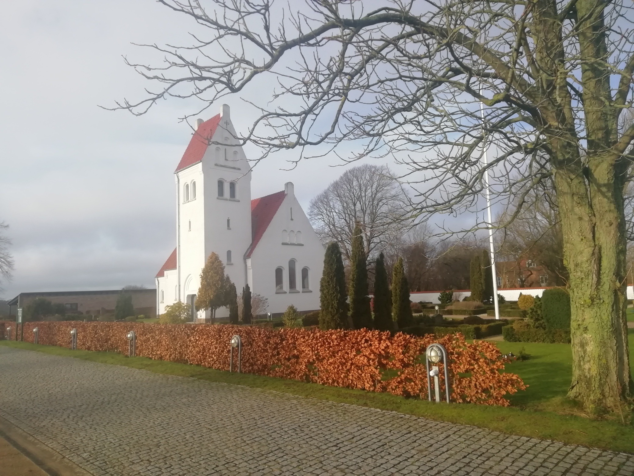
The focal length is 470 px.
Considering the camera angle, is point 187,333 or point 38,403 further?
point 187,333

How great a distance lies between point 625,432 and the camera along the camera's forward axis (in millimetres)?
5199

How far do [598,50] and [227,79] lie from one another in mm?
4987

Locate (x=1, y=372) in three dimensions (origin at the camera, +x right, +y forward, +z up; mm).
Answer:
(-8827, 13062, -3760)

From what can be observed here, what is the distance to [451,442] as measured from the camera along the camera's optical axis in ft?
17.2

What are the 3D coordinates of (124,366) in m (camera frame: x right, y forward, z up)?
(-5.36, 12.99, -3.55)

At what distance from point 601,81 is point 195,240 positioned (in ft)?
88.7

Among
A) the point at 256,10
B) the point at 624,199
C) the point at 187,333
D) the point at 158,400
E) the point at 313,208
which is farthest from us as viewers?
the point at 313,208

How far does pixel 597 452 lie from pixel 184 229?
29.4 meters

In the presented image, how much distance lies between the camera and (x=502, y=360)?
6938 millimetres

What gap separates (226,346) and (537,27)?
29.2 feet

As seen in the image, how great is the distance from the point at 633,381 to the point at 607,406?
1.03 metres

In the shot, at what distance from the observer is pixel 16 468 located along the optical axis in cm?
524

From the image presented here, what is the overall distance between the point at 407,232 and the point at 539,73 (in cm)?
297

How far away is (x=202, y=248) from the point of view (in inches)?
1177

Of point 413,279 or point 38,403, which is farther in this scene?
point 413,279

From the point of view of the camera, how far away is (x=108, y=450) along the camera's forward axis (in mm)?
5586

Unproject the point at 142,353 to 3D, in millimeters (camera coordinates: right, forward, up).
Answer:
(-5416, 14484, -3574)

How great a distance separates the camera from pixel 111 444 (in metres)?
5.82

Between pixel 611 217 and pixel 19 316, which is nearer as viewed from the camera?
pixel 611 217

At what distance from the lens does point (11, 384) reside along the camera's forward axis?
35.8 feet

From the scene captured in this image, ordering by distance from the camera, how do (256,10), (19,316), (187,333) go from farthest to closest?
(19,316) > (187,333) > (256,10)

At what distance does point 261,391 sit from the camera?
858cm
